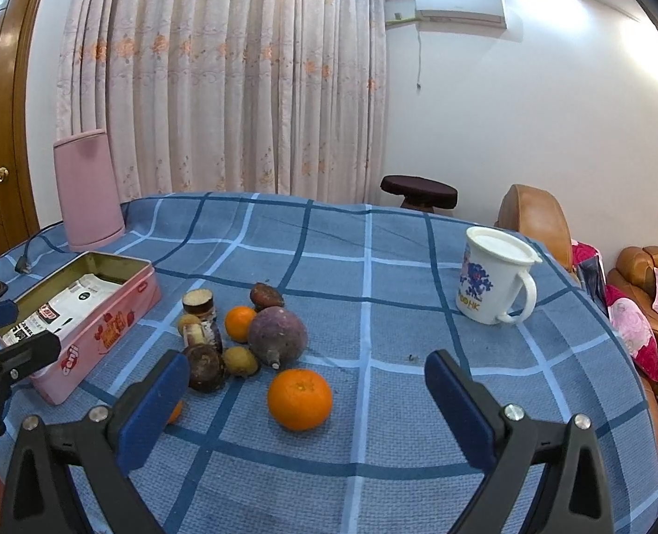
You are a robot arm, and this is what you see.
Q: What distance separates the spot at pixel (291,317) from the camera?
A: 230 millimeters.
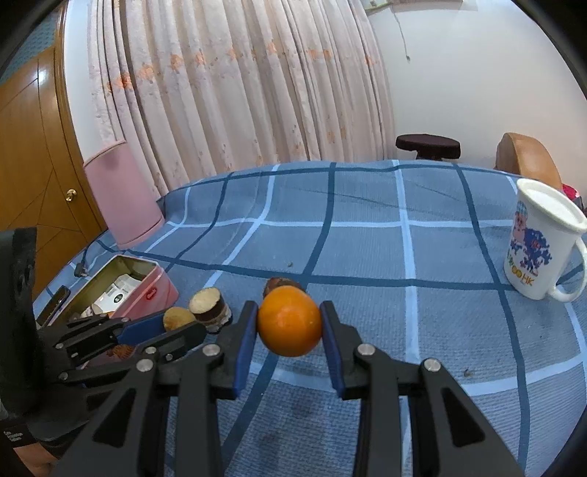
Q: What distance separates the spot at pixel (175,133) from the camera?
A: 914 millimeters.
